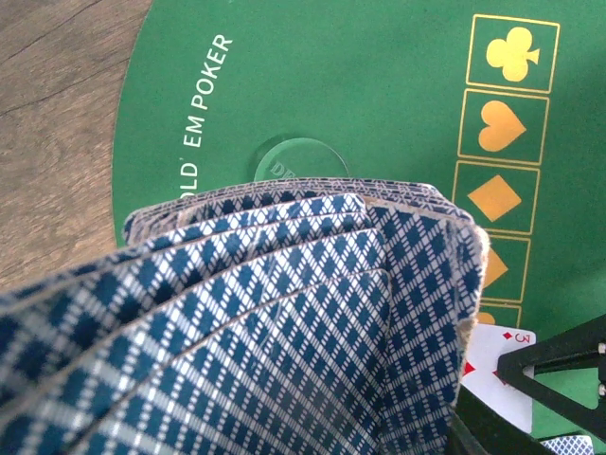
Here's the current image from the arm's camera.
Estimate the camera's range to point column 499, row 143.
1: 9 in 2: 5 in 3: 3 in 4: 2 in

1

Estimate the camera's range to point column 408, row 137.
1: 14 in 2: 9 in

2

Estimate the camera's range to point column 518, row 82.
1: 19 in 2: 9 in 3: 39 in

2

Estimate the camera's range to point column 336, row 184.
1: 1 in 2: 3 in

2

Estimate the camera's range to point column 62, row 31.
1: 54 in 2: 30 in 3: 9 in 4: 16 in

3

